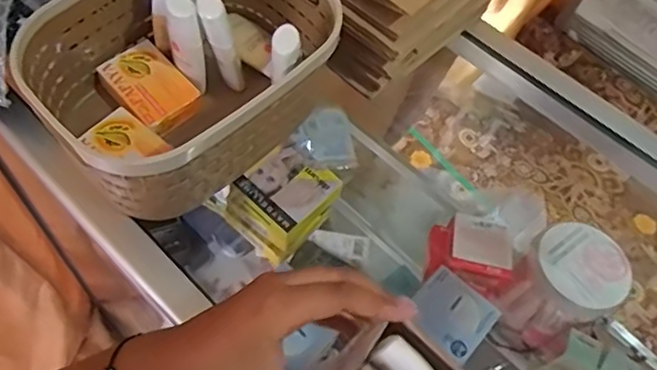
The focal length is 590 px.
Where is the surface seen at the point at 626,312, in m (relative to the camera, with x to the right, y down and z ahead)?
(0.736, 0.314, 1.560)

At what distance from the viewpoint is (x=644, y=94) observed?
5.893 feet

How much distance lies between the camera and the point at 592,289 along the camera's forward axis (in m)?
0.55

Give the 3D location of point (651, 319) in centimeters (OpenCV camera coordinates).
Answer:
(79.0, 32.8, 155.3)

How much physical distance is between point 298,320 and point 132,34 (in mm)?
279

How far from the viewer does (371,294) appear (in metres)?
0.33

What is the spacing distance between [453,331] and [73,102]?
36.9cm

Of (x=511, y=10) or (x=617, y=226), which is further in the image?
(x=617, y=226)

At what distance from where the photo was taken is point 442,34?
1.685 ft

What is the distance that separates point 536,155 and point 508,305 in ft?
3.87

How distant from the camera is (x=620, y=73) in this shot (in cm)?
181.2

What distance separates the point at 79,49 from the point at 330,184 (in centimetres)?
28.5

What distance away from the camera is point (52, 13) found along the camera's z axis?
39.3 centimetres

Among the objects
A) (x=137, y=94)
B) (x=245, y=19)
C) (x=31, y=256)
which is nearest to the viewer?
(x=137, y=94)

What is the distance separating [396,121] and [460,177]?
47.9 cm

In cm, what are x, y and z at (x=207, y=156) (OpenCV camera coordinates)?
(-7.9, -1.8, 38.1)

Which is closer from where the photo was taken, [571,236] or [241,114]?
[241,114]

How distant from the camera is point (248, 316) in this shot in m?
0.33

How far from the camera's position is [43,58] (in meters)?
0.41

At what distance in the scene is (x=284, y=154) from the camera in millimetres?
628

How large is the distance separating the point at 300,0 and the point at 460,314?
0.30m

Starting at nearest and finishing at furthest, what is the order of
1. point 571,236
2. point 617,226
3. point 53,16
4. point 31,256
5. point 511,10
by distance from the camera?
point 53,16 < point 571,236 < point 31,256 < point 511,10 < point 617,226

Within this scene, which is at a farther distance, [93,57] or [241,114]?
[93,57]
